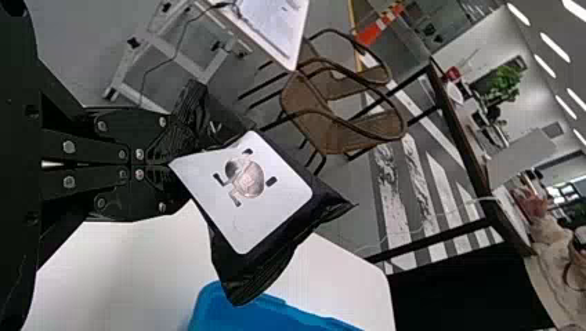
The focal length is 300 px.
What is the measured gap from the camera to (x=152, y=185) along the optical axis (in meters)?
0.150

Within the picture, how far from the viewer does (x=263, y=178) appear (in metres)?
0.157

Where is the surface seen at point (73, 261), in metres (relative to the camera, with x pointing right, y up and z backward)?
(-0.233, -0.104, -0.315)

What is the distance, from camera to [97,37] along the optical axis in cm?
141.9

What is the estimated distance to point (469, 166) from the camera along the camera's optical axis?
1268mm

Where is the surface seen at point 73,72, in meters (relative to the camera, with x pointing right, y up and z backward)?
(-0.922, 0.388, -1.245)

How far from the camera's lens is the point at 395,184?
3.078 metres

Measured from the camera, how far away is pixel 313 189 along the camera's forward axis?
0.163 metres

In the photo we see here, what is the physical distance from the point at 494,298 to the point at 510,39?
31.620 feet

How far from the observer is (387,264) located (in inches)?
88.27

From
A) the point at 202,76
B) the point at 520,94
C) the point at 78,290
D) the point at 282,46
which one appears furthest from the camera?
the point at 520,94

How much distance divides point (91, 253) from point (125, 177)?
0.853ft

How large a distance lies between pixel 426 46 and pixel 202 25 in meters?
9.200

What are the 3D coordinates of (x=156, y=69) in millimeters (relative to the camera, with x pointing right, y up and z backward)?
(-713, 497, -1555)

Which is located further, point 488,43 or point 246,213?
point 488,43

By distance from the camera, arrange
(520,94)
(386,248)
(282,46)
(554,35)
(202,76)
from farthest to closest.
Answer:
(520,94) > (554,35) > (386,248) > (202,76) > (282,46)

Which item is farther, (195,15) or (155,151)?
(195,15)

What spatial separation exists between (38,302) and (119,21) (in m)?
1.698

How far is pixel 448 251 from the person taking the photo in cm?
317.5

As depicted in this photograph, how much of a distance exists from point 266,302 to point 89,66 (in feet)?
4.633

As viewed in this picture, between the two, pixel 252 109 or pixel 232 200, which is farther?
pixel 252 109

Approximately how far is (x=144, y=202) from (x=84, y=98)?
4.469 ft

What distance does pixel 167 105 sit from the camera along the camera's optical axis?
150.0 cm
